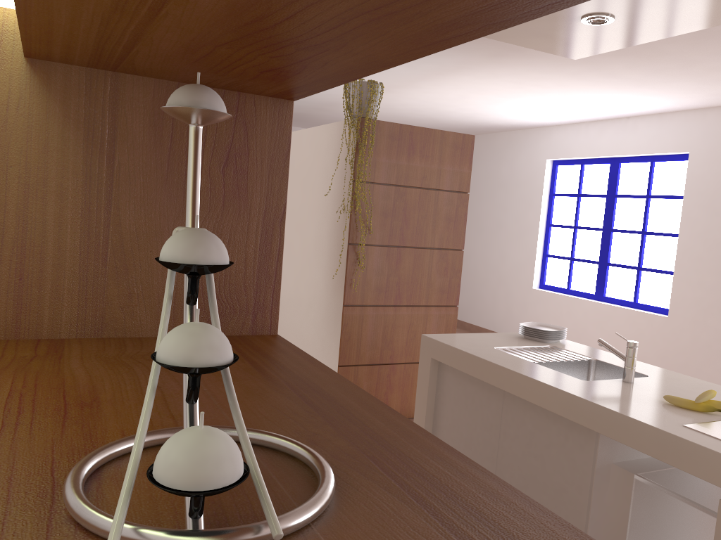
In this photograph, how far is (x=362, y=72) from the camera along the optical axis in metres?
0.52

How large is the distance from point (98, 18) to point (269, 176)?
0.29 metres

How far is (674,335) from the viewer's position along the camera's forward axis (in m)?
5.39

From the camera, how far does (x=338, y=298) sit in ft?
13.5

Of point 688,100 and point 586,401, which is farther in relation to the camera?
point 688,100

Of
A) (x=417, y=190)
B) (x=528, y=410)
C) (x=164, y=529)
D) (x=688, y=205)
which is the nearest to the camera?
(x=164, y=529)

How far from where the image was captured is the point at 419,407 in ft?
10.8

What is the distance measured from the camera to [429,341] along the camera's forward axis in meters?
3.21

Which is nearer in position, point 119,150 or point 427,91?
point 119,150

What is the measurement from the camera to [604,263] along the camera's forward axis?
6214 millimetres

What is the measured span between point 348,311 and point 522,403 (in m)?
1.62

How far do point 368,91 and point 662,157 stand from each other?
3235 mm

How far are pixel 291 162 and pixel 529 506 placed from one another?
4.80 m

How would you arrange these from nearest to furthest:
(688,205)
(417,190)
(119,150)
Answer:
1. (119,150)
2. (417,190)
3. (688,205)

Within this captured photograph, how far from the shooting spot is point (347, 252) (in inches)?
158

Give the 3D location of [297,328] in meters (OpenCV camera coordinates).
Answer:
(-0.48, 0.45, 4.75)

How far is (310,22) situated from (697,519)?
7.26ft

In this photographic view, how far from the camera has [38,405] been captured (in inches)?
16.7

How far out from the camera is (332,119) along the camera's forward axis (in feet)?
24.9

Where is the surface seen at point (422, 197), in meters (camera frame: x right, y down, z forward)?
(0.42, -0.48, 4.19)

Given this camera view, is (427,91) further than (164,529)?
Yes

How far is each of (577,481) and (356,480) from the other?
7.48ft

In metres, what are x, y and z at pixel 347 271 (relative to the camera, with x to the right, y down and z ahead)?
(-0.08, 0.01, 4.01)
